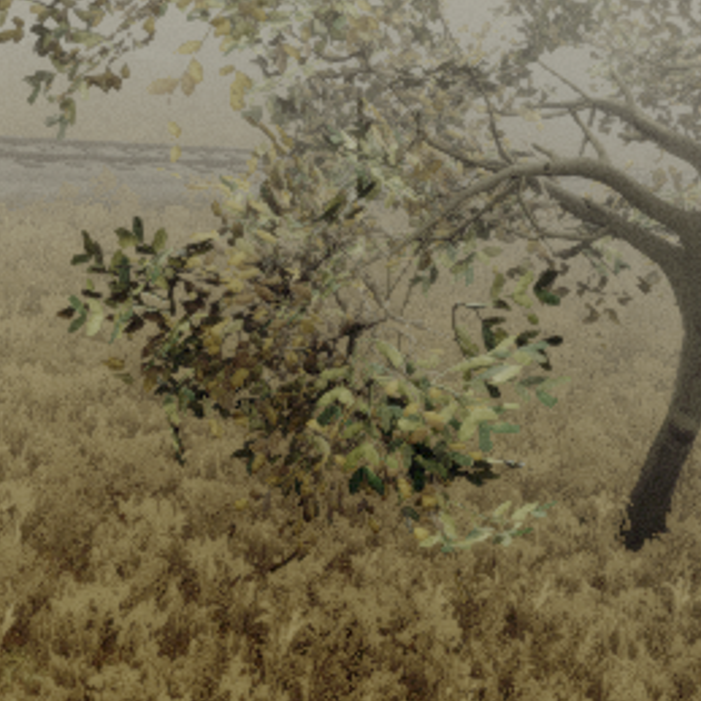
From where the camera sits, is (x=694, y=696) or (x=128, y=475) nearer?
(x=694, y=696)

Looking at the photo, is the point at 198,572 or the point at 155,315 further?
the point at 198,572

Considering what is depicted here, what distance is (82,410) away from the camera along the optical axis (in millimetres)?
10414

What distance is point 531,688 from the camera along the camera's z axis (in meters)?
7.08

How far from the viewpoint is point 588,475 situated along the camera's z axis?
10.7m

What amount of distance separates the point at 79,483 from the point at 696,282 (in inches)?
253

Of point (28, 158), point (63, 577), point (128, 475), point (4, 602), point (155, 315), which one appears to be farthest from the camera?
point (28, 158)

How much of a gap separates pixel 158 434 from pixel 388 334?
5.54 metres

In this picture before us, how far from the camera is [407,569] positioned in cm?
853

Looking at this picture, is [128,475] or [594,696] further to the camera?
[128,475]

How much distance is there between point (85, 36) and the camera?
20.8 feet

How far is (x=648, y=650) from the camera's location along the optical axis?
28.2 ft

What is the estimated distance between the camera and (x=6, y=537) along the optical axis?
8098 millimetres

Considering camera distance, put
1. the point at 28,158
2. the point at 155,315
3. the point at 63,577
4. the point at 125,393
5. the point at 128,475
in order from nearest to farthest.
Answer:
the point at 155,315 → the point at 63,577 → the point at 128,475 → the point at 125,393 → the point at 28,158

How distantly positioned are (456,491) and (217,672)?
3.93 meters

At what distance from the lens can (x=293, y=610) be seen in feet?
23.4

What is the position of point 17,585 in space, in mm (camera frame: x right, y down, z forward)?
(-2536, 1694, 7295)

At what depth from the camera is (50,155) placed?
18.8 m

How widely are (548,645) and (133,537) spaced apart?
3.70 meters

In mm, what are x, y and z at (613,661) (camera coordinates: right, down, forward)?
(2263, 2534, 8058)

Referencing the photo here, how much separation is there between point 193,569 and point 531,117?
6447 millimetres

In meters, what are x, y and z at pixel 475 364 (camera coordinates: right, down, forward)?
(0.81, 0.04, 5.65)

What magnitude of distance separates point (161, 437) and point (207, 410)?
293 centimetres
